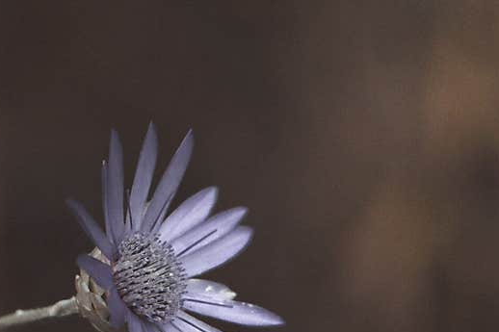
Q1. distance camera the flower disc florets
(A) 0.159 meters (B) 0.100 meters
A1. A

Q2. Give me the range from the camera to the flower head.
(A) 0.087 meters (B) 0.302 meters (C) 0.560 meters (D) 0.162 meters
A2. D

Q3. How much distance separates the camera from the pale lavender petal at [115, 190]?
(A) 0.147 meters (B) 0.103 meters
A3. A

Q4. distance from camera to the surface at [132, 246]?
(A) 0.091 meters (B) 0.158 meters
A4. B

